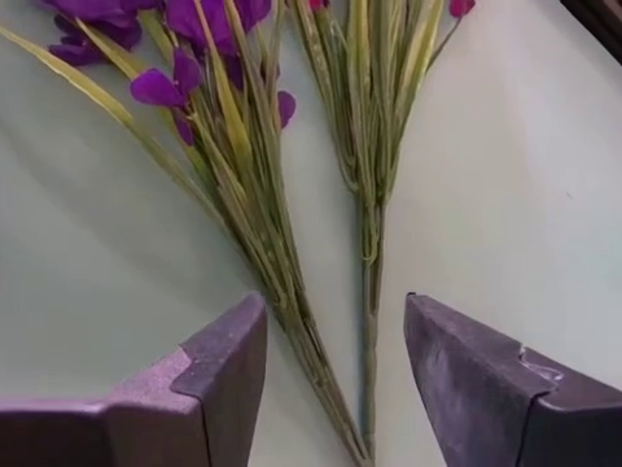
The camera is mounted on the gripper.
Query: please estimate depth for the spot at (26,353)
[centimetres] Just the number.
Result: 15.5
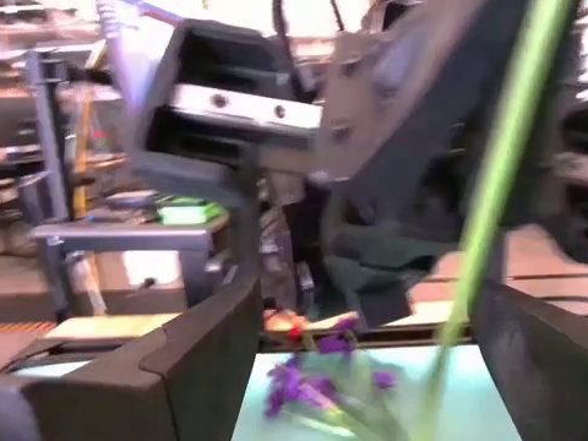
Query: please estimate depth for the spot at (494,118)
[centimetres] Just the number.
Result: 9.5
